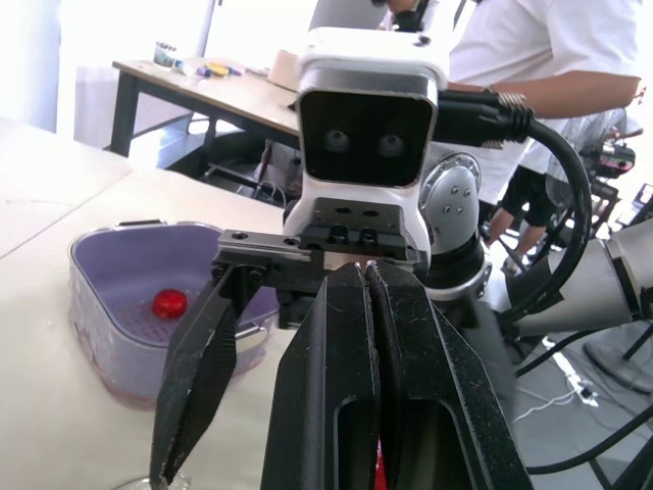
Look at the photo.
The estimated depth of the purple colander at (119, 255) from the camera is 35.8 cm.
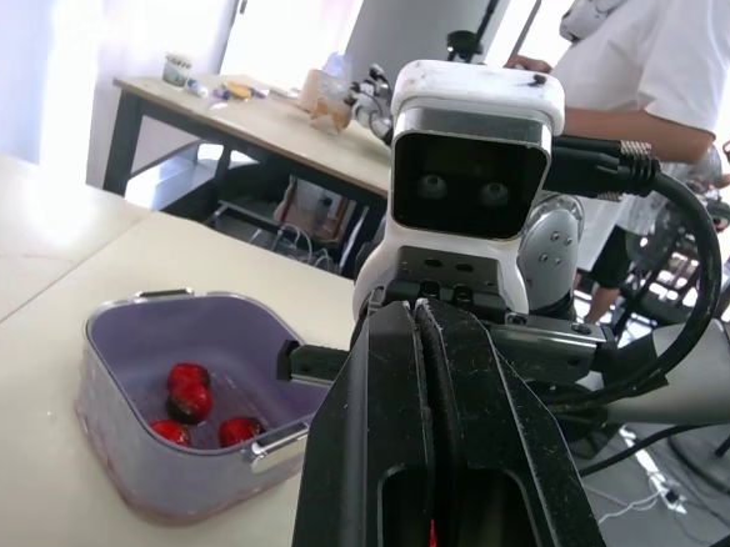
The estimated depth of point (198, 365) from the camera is 38.5 cm.
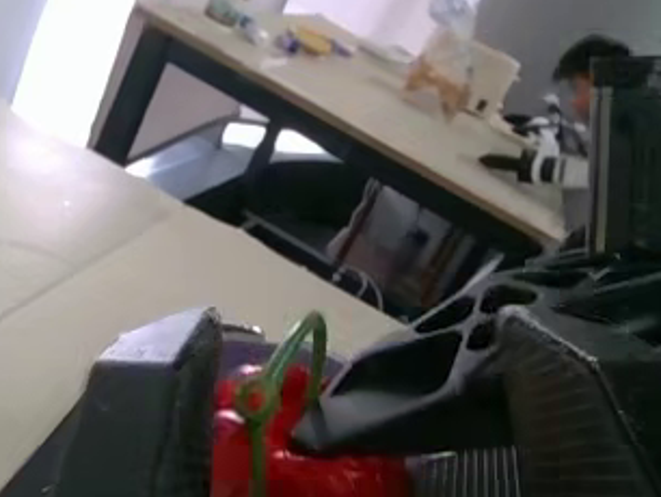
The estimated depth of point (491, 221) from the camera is 128.1 cm.
